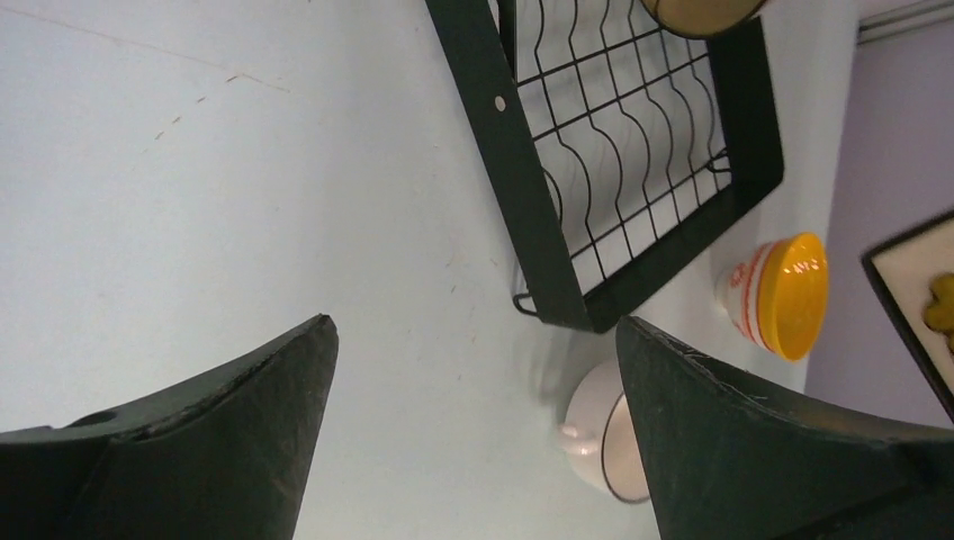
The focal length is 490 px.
> The gripper tips — how far from the cup at x=594, y=433?
around 244 mm
